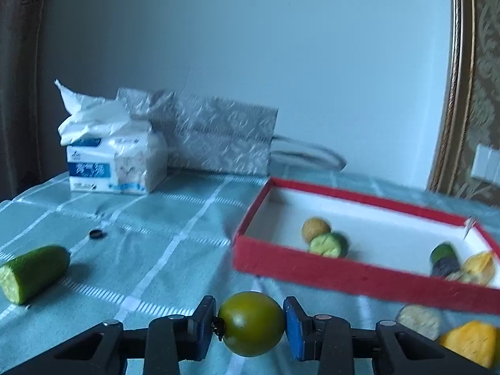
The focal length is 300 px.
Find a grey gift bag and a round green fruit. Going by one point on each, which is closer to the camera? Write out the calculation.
Grey gift bag: at (209, 133), depth: about 48.0 cm
Round green fruit: at (253, 319), depth: about 12.7 cm
Compare the depths: 12.7 < 48.0
Closer: round green fruit
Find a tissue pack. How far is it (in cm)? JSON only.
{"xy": [121, 164], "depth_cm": 36.3}
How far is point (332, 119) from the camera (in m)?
0.71
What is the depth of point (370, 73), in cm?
64.1
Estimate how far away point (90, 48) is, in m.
0.69
